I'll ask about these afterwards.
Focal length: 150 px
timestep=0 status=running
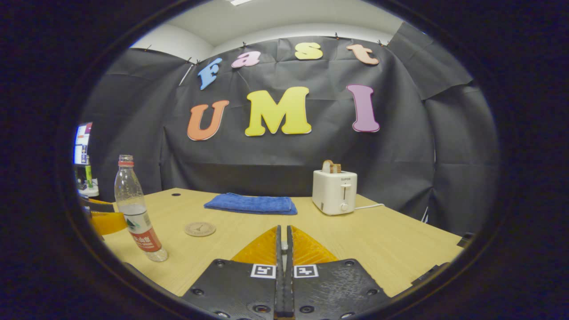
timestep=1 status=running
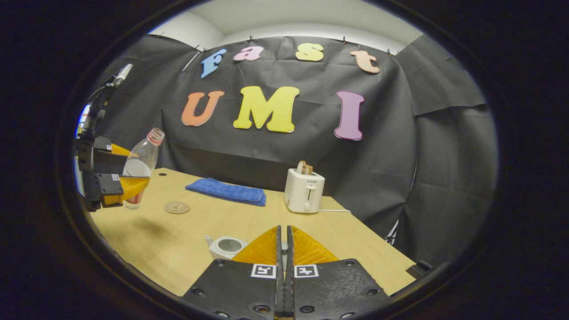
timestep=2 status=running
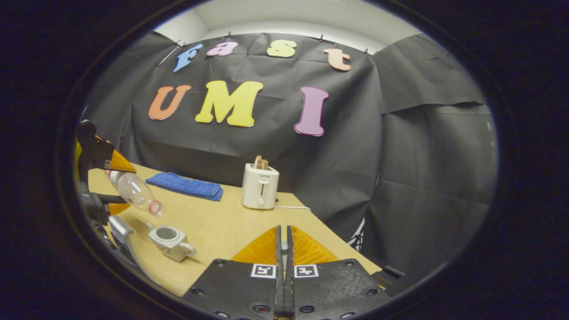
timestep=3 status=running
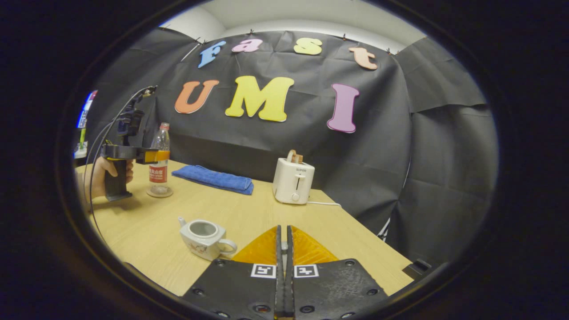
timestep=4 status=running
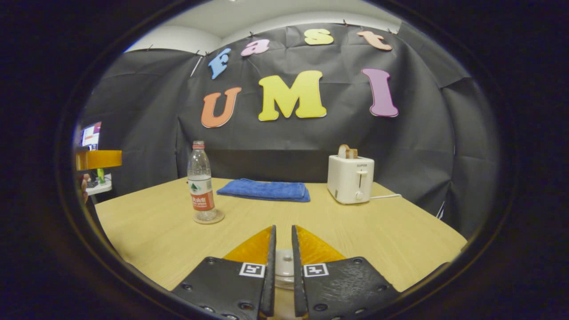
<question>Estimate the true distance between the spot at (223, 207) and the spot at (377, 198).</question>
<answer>It's about 55.6cm.</answer>
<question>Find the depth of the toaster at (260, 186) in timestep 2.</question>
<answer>Depth: 53.2cm.</answer>
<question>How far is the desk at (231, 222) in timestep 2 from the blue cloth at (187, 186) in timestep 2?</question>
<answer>Looks like 31.0cm.</answer>
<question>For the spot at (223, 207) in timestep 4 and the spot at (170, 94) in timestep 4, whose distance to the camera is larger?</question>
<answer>The spot at (170, 94) in timestep 4.</answer>
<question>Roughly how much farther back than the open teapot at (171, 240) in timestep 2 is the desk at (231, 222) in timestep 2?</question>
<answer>Roughly 24.0cm farther from the camera.</answer>
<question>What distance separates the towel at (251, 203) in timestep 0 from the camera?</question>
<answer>It's about 54.7cm away.</answer>
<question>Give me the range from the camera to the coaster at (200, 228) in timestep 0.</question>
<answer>About 33.1cm from the camera.</answer>
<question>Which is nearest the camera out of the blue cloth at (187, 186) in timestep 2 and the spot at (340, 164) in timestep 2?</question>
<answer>Should be the blue cloth at (187, 186) in timestep 2.</answer>
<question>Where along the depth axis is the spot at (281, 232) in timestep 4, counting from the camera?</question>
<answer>The depth is 31.6cm.</answer>
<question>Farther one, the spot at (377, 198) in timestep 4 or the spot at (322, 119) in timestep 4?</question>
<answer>Farther: the spot at (322, 119) in timestep 4</answer>
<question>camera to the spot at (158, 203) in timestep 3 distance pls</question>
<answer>Its depth is about 28.4cm.</answer>
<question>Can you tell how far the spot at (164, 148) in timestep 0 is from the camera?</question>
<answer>Close to 83.6cm.</answer>
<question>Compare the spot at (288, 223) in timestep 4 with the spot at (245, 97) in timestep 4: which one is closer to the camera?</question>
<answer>The closer one is the spot at (288, 223) in timestep 4.</answer>
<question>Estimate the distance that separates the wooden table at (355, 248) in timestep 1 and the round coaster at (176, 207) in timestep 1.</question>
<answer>approx 55.2cm</answer>
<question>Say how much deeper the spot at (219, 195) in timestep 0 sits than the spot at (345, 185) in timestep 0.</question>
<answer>Looks like 12.6cm.</answer>
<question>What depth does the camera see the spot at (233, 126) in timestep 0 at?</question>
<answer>Its depth is about 74.1cm.</answer>
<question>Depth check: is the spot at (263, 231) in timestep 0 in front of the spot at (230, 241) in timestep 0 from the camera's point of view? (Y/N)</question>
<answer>N</answer>
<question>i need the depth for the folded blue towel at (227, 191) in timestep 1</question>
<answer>It's about 60.1cm away.</answer>
